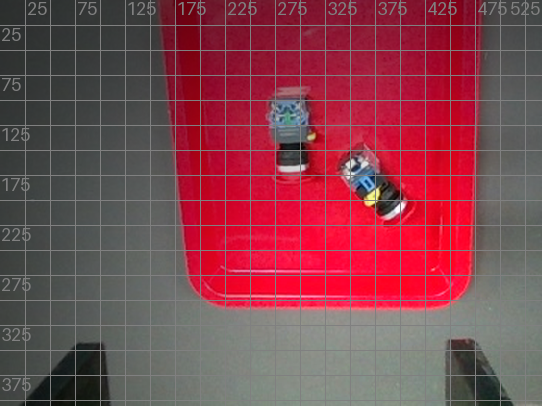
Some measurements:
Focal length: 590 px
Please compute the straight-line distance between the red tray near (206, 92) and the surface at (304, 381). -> 0.32 m
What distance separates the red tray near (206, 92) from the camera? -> 0.54 m
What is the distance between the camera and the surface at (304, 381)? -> 0.63 m
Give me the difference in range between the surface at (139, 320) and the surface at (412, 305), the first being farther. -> 0.08 m
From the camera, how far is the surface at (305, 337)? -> 0.61 m
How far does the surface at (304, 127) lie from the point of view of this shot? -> 0.50 m
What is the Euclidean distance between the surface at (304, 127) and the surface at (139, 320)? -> 0.28 m
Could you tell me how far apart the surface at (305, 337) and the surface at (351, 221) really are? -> 0.14 m
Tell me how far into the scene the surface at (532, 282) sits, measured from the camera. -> 0.55 m
